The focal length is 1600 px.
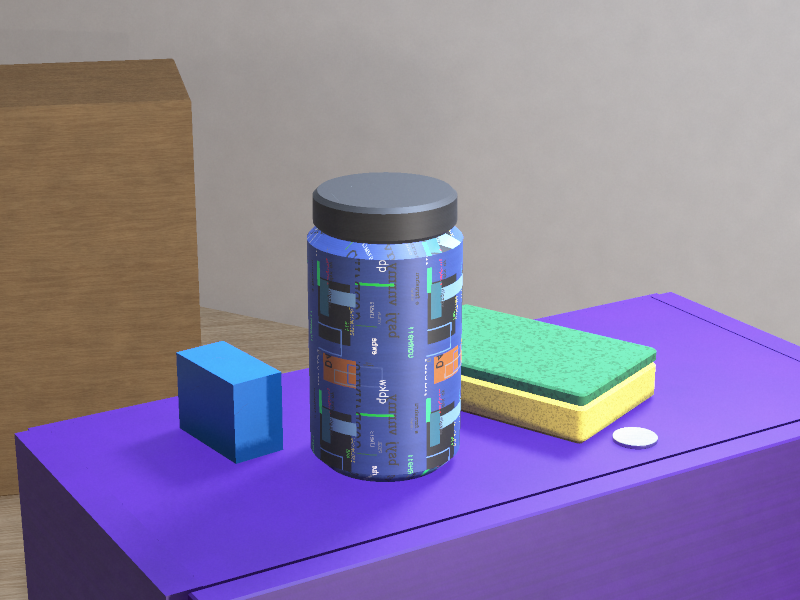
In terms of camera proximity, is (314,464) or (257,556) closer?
(257,556)

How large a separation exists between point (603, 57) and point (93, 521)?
3190 millimetres

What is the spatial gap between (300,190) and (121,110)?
1110 millimetres

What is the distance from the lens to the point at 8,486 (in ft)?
11.08

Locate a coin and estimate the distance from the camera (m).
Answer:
(635, 438), 0.707 m

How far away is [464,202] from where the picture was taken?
4000 millimetres

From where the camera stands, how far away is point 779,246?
11.887ft

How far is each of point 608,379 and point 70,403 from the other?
275.2cm

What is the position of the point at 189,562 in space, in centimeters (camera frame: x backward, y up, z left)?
(-60.4, -9.9, 7.9)

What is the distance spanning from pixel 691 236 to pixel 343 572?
3.21 metres

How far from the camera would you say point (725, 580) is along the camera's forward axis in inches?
28.15

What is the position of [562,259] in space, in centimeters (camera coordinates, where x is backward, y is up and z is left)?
(-390.8, 9.9, -39.7)

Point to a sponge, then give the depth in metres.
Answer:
[549,375], 0.717 metres

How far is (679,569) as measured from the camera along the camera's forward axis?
0.70m

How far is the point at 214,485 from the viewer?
66.6cm

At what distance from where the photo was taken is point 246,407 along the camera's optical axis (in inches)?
26.83

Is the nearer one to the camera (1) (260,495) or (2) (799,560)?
(1) (260,495)

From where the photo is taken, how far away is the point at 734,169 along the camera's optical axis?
3624 mm
